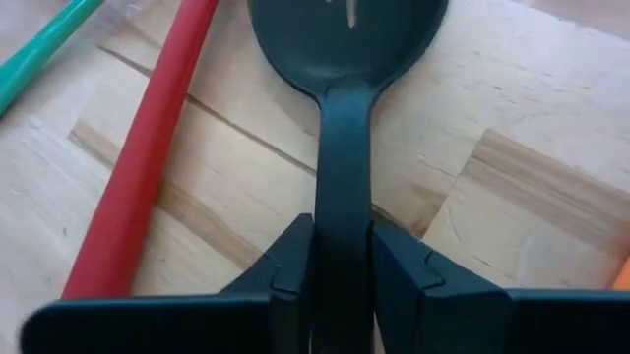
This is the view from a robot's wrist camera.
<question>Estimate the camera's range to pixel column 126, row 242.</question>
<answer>11.6 centimeters or so.</answer>
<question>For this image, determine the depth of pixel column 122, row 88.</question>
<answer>The camera is 13.4 centimeters from pixel column 122, row 88.</answer>
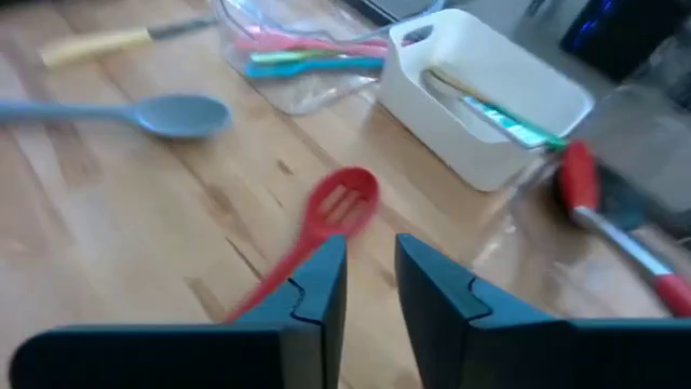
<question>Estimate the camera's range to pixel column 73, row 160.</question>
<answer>30.7 centimeters or so.</answer>
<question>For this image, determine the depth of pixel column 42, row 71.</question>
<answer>The camera is 36.1 centimeters from pixel column 42, row 71.</answer>
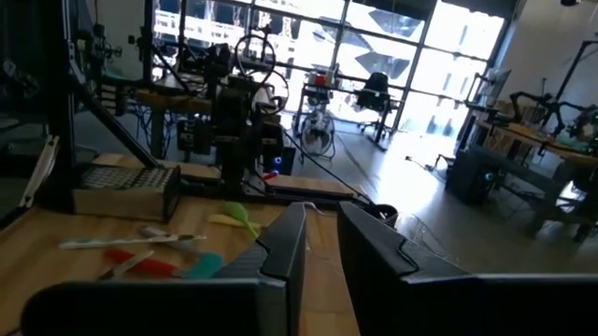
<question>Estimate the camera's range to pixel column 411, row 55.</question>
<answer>473.5 centimeters or so.</answer>
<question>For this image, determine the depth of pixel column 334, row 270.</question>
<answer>The camera is 56.9 centimeters from pixel column 334, row 270.</answer>
